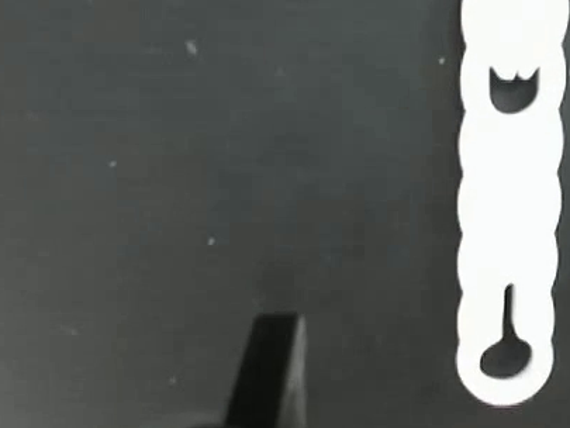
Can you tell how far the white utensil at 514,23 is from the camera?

Approximately 22.3 cm

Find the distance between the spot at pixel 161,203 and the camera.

Approximately 23.8 cm

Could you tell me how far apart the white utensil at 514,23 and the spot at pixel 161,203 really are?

Approximately 8.9 cm

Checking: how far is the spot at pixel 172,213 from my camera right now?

Approximately 23.9 cm

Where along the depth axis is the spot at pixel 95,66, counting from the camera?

Approximately 23.1 cm

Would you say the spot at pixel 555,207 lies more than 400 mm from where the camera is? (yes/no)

No

